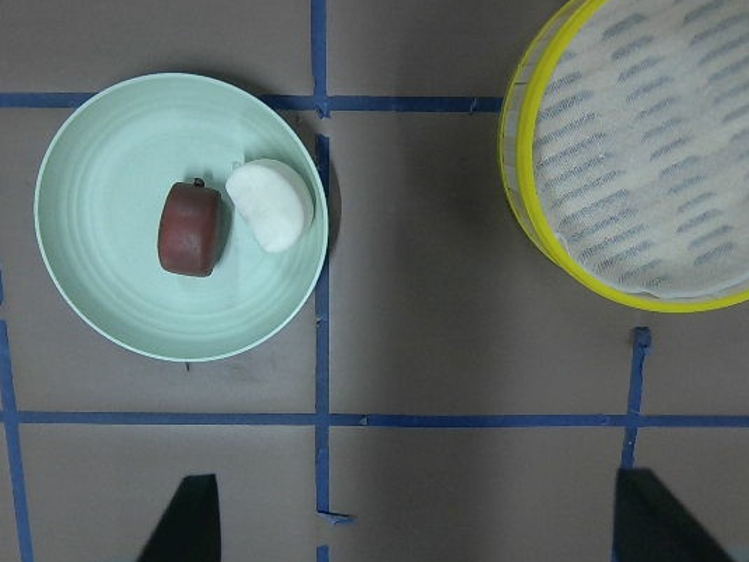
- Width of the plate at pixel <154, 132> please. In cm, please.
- 19.6cm
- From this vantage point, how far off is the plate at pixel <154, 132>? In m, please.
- 0.448m
